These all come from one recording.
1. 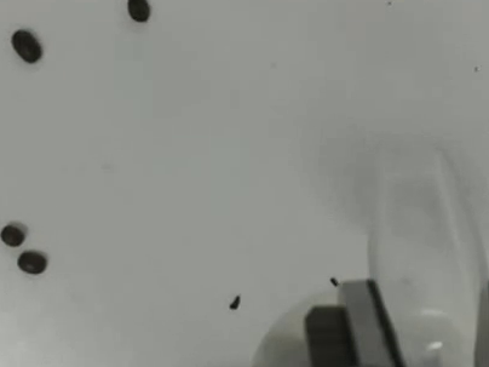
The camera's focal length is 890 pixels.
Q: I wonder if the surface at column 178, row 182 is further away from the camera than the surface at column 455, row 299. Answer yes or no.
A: Yes.
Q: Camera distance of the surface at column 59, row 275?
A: Looks like 0.353 metres.
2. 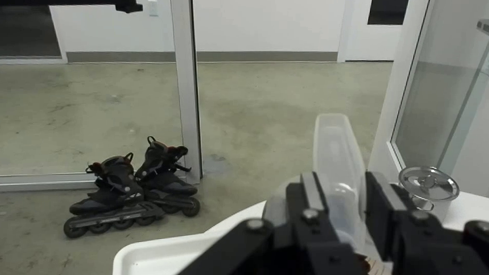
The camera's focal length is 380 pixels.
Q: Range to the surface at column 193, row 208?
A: It's roughly 1.604 metres from the lens.
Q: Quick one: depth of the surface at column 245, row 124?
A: Maybe 2.389 metres.
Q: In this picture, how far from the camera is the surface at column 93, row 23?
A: That's 2.959 metres.
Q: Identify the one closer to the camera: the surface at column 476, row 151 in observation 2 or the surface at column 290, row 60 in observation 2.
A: I'd say the surface at column 476, row 151 in observation 2.
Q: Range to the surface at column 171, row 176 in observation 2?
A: That's 1.698 metres.
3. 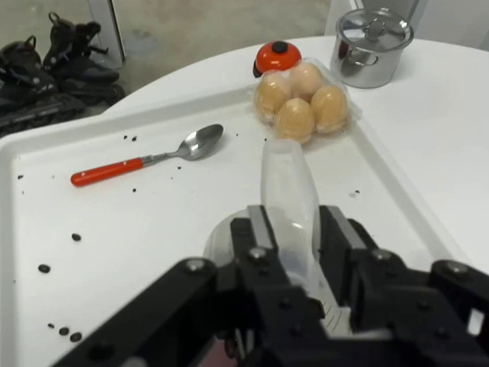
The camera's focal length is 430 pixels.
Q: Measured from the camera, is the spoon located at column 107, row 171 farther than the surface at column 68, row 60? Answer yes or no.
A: No.
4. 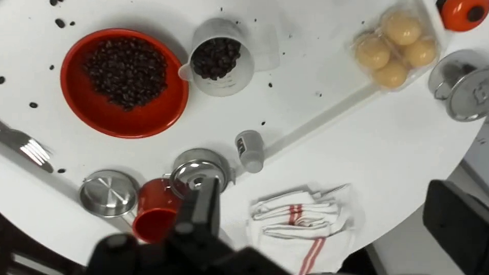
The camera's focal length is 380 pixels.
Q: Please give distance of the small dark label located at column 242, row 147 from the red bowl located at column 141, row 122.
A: I'd say 0.163 metres.
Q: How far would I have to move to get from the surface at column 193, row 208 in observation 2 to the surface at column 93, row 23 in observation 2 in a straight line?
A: It comes to 1.995 metres.
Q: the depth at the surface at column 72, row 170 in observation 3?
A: It's 0.503 metres away.
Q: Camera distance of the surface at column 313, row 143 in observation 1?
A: 0.360 metres.
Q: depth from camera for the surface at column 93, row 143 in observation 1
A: Around 0.351 metres.
